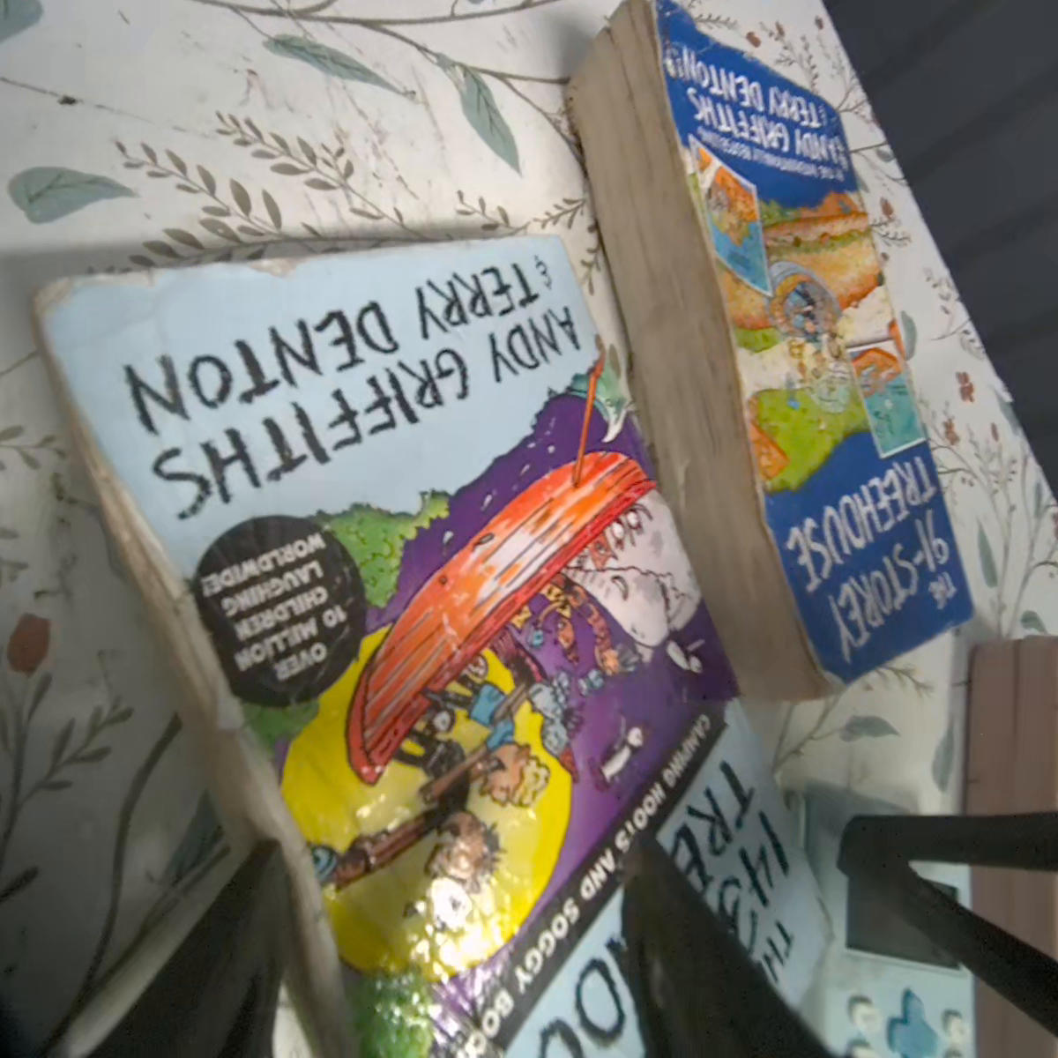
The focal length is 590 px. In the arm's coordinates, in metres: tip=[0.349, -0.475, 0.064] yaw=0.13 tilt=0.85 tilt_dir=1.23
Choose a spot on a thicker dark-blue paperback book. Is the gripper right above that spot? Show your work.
Thicker dark-blue paperback book: pixel (823, 439)
Going straight down, the gripper lands at: (405, 848)
Offset right in the image ≈ 0.139 m
Offset up in the image ≈ 0.098 m
Image right, in the arm's axes = (cos(yaw), sin(yaw)) = (cos(0.13), sin(0.13)) = (0.992, 0.130)
Image up, in the arm's axes = (-sin(yaw), cos(yaw)) = (-0.130, 0.992)
Move = offset right * image right + offset up * image up = 0.139 * (0.992, 0.130) + 0.098 * (-0.130, 0.992) = (0.125, 0.115) m
Goal = tip + move = (0.349, -0.475) + (0.125, 0.115) = (0.474, -0.360) m
Distance to move = sqrt(0.125^2 + 0.115^2) = 0.170 m
Lined up (within 0.02 m)? 0.170 >= 0.02, so no
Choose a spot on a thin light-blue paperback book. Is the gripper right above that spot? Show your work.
Thin light-blue paperback book: pixel (383, 439)
Going straight down, the gripper lands at: (405, 848)
Offset right in the image ≈ -0.007 m
Offset up in the image ≈ 0.072 m
Image right, in the arm's axes = (cos(yaw), sin(yaw)) = (cos(0.13), sin(0.13)) = (0.992, 0.130)
Image up, in the arm's axes = (-sin(yaw), cos(yaw)) = (-0.130, 0.992)
Move = offset right * image right + offset up * image up = -0.007 * (0.992, 0.130) + 0.072 * (-0.130, 0.992) = (-0.016, 0.071) m
Goal = tip + move = (0.349, -0.475) + (-0.016, 0.071) = (0.333, -0.404) m
Distance to move = sqrt((-0.016)^2 + 0.071^2) = 0.073 m
Lined up (within 0.02 m)? 0.073 >= 0.02, so no
